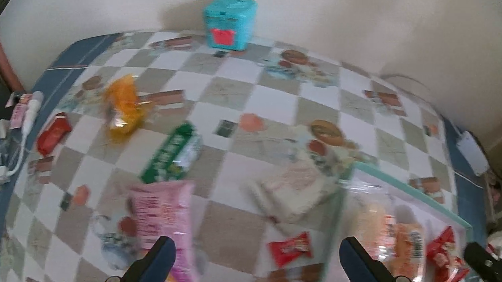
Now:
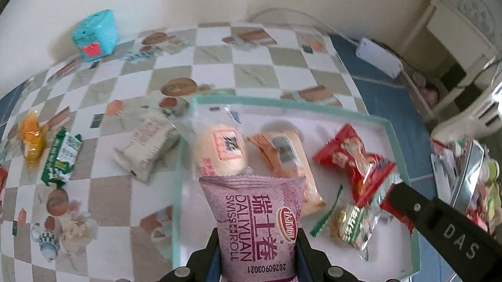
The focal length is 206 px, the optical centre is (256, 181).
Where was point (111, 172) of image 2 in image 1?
[242, 204]
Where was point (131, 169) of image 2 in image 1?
[274, 214]
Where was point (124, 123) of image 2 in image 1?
[264, 150]
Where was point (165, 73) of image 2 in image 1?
[311, 108]
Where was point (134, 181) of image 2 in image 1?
[271, 227]
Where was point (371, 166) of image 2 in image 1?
[456, 270]
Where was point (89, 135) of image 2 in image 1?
[213, 143]
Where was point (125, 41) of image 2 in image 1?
[259, 43]
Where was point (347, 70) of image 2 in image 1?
[451, 163]
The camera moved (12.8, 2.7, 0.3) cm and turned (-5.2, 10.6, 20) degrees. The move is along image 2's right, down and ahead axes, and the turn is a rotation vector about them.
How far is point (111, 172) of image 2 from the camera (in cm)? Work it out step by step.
Same point in image 1: (242, 204)
Lens distortion: too large to triangulate
Depth ≈ 20.6 cm
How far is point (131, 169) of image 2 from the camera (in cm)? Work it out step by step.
Same point in image 1: (274, 214)
Lens distortion: too large to triangulate
Depth ≈ 20.1 cm
